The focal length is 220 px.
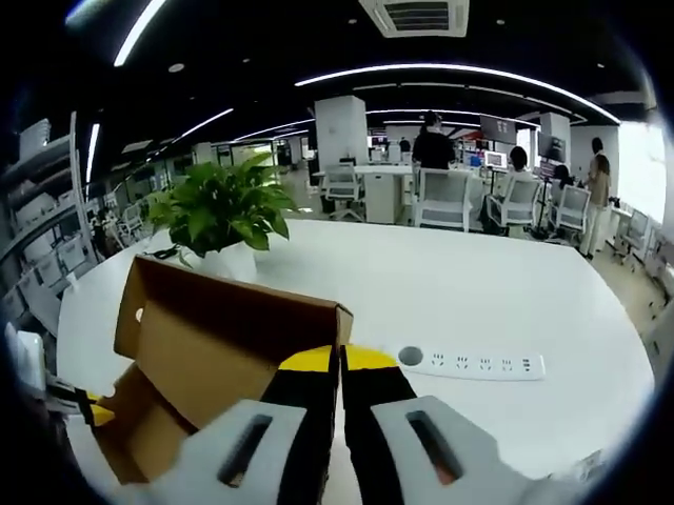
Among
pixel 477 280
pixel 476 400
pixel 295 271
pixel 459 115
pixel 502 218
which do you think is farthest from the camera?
pixel 459 115

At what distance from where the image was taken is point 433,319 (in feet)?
1.251

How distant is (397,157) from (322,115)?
215.8 cm

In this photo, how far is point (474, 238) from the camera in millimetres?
691

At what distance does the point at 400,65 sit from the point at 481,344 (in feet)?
12.751

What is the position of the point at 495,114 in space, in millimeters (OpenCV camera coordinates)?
(4203, -3596, 3983)

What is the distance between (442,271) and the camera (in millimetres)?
523

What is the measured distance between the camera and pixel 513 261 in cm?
51.6

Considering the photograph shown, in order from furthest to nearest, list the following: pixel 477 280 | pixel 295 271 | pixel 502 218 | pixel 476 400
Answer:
pixel 502 218, pixel 295 271, pixel 477 280, pixel 476 400

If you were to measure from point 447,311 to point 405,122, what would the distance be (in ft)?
20.166

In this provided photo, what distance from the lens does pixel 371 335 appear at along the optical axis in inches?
14.43

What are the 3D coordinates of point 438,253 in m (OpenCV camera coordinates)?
(0.300, 0.014, 0.618)

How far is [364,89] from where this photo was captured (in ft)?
14.072

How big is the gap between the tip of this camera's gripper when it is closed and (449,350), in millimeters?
274

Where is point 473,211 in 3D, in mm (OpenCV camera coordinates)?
(1678, -451, 2367)

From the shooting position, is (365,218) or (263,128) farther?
(263,128)

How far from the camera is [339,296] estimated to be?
48.1cm

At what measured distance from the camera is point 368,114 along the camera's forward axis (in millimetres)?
5347

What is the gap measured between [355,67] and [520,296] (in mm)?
3937

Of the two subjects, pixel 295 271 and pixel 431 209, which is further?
pixel 431 209

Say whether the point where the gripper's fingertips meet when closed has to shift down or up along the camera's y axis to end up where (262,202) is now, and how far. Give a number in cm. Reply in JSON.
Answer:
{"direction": "up", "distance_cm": 15.9}

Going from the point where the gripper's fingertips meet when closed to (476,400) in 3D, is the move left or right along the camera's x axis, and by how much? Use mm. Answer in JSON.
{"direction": "right", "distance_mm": 183}

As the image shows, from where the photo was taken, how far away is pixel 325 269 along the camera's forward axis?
588 mm

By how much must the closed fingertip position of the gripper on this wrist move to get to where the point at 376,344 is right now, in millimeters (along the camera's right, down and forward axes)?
(53, 108, 219)

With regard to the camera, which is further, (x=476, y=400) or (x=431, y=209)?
(x=431, y=209)

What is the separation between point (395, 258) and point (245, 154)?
5.965 metres

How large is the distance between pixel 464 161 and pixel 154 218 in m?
5.644
